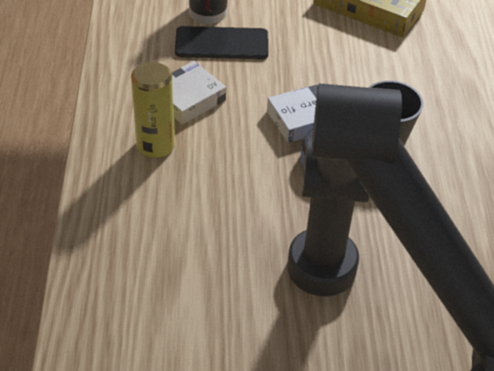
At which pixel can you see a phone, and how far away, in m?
(221, 42), 1.406 m

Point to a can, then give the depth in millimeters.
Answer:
(153,109), 1175 millimeters

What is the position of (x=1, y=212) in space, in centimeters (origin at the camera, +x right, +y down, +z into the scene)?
(-63.8, 6.9, 236.1)

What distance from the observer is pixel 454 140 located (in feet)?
4.24

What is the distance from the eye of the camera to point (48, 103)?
2642 millimetres

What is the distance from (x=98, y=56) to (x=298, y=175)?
1.249 feet

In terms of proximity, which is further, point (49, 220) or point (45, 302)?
point (49, 220)

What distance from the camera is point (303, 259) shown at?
1.10m

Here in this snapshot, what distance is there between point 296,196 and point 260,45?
30.7cm

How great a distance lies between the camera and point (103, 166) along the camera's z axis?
1.23 metres

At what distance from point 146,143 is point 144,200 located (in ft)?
0.27

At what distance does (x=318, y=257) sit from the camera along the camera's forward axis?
1074 mm

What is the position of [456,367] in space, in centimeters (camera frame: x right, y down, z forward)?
(24.1, 20.9, 104.3)

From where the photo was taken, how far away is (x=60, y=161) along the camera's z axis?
248.9 centimetres

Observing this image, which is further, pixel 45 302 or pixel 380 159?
pixel 45 302

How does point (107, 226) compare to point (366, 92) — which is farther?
point (107, 226)

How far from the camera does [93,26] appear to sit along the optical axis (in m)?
1.44

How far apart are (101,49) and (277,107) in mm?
306

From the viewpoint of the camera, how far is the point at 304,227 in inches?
46.24
